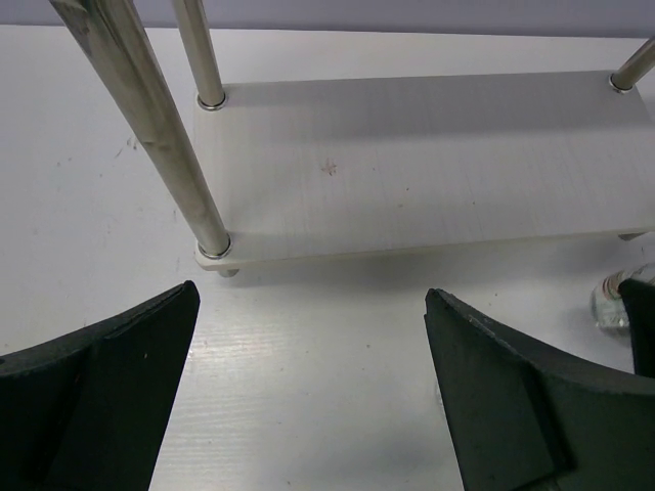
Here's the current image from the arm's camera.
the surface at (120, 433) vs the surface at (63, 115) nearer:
surface at (120, 433)
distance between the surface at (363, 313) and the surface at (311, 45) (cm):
35.5
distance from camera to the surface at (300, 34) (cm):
52.7
